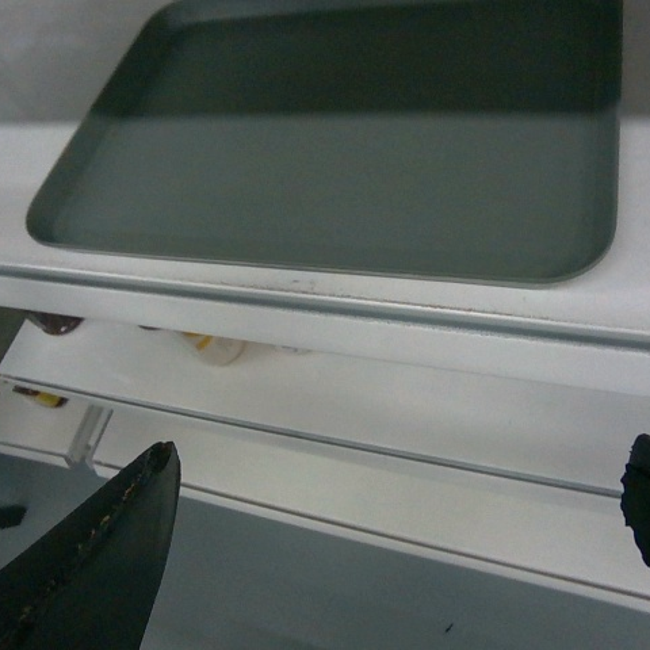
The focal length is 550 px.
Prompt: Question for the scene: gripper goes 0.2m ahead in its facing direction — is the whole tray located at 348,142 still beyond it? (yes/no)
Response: Yes

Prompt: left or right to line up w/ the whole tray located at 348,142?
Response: Left

